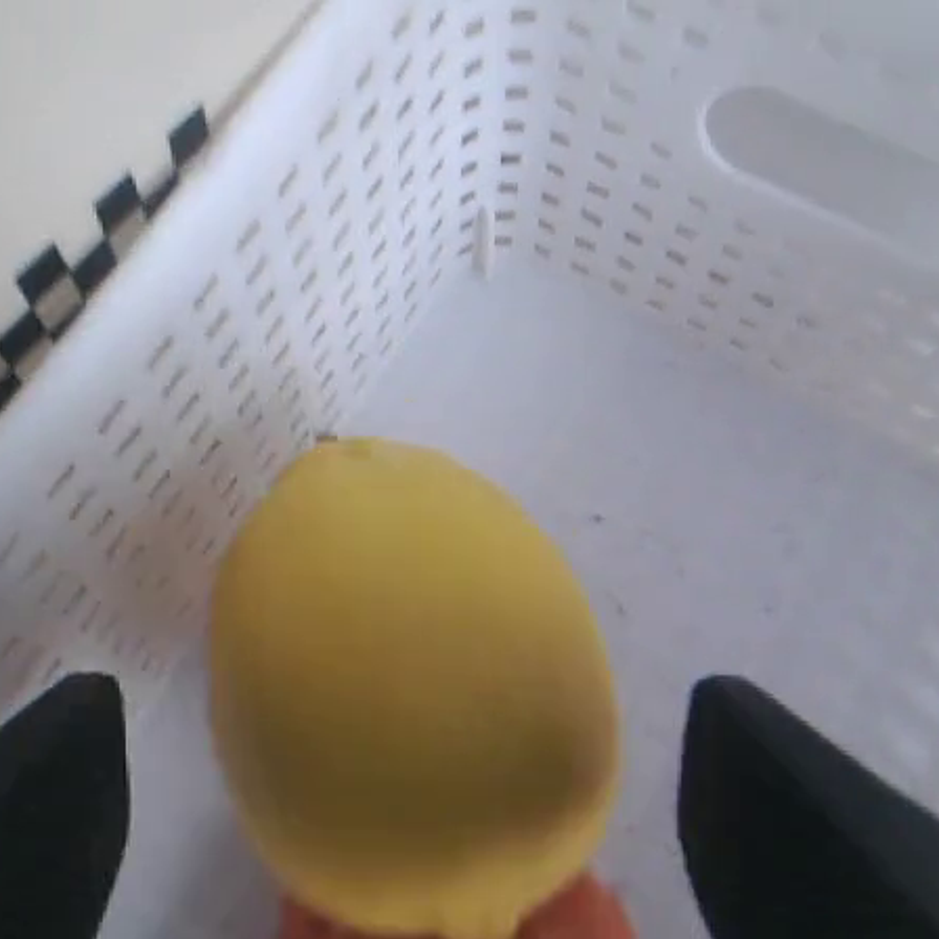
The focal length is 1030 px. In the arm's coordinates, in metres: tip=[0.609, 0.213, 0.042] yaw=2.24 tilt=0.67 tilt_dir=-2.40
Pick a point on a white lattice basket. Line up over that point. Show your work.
White lattice basket: at (426, 273)
Where the gripper would land: (421, 768)
Error right in the image ~ 0.000 m
Error up in the image ~ 0.095 m
Image right, in the arm's axes = (cos(yaw), sin(yaw)) = (cos(2.24), sin(2.24)) = (-0.620, 0.784)
Image up, in the arm's axes = (-sin(yaw), cos(yaw)) = (-0.784, -0.620)
Move = error right * image right + error up * image up = 0.000 * (-0.620, 0.784) + 0.095 * (-0.784, -0.620) = (-0.074, -0.059) m
Target = tip + move = (0.609, 0.213) + (-0.074, -0.059) = (0.535, 0.154) m
Length of the move = sqrt((-0.074)**2 + (-0.059)**2) = 0.095 m
Already lined up (within 0.02 m)? 0.095 >= 0.02, so no
